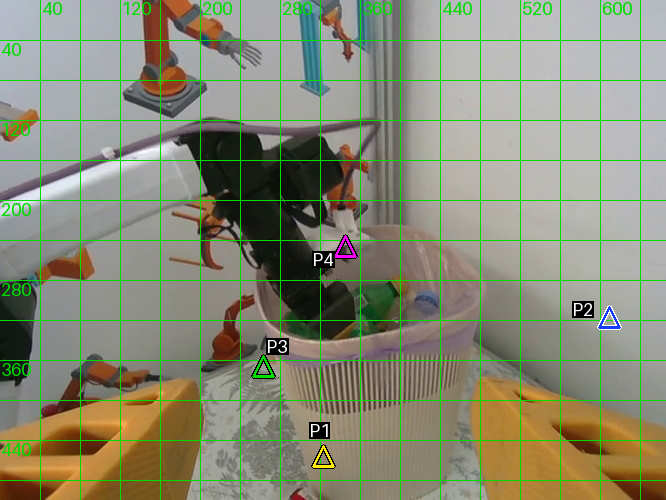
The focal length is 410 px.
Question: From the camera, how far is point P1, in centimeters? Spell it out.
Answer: Forty-seven centimetres

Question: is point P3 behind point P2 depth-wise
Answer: Yes

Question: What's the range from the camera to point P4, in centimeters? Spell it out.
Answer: Forty-eight centimetres

